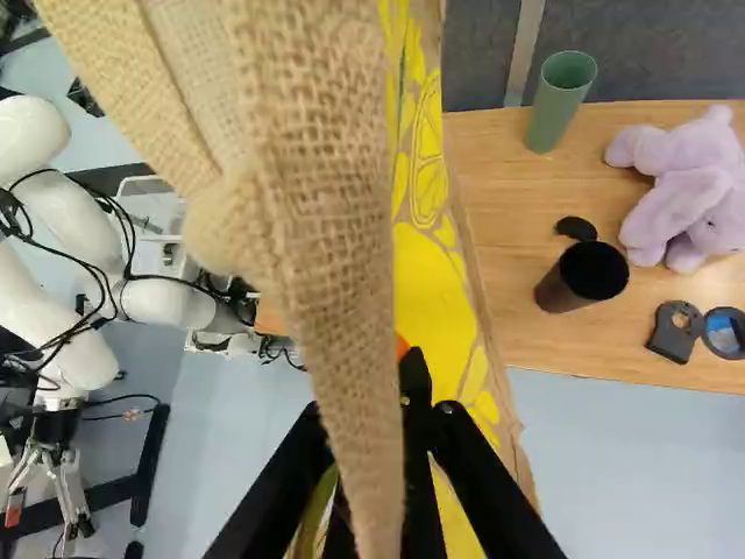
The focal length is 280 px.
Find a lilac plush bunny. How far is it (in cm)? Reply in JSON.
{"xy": [689, 216], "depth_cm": 39.8}
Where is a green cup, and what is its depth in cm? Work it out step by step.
Location: (567, 70)
Opposite edges: (536, 90), (575, 110)
Size in pixels = sqrt((575 - 536)**2 + (110 - 90)**2) = 44 px
Physical size ~ 8.0 cm
Depth = focal length * physical size / size in pixels = 280 * 8.0 / 44 = 50.9 cm
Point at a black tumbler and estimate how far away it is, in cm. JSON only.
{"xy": [590, 273], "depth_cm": 44.9}
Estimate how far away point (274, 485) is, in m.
0.094
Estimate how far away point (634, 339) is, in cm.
49.3
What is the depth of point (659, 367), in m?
0.475
